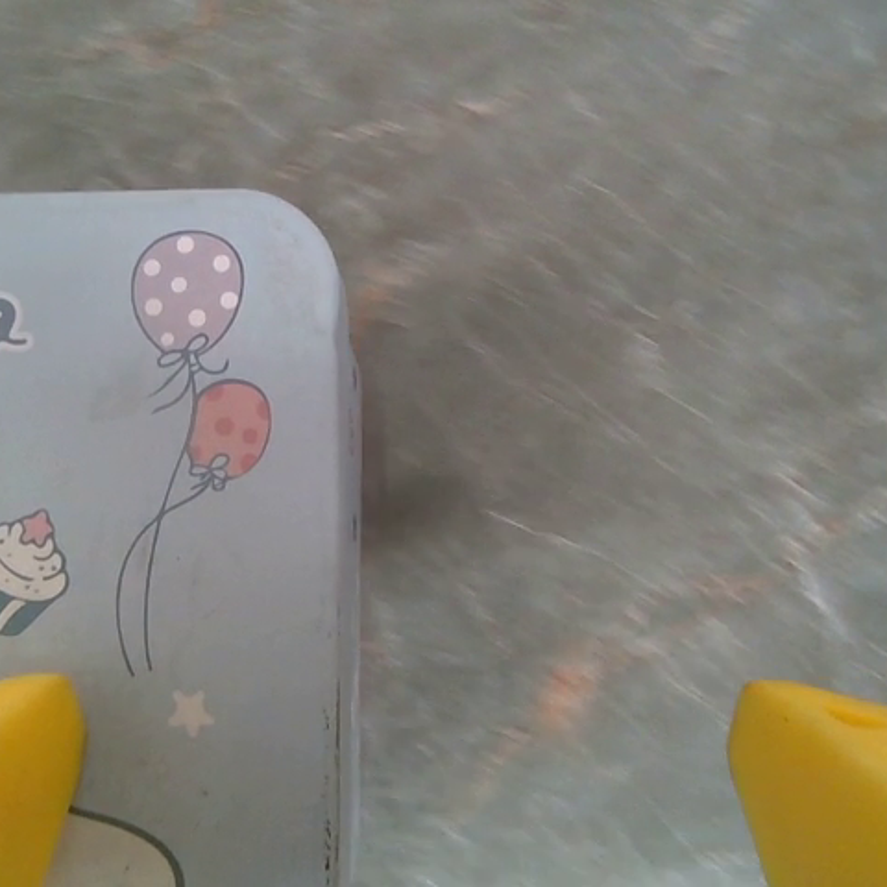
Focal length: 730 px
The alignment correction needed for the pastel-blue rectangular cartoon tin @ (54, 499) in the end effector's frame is 4.5 cm left and 2.6 cm up.
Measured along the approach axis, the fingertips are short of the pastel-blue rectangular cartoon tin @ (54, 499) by 1.0 cm.
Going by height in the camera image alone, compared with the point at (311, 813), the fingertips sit higher.
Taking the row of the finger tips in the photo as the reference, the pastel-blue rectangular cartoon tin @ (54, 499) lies above it.
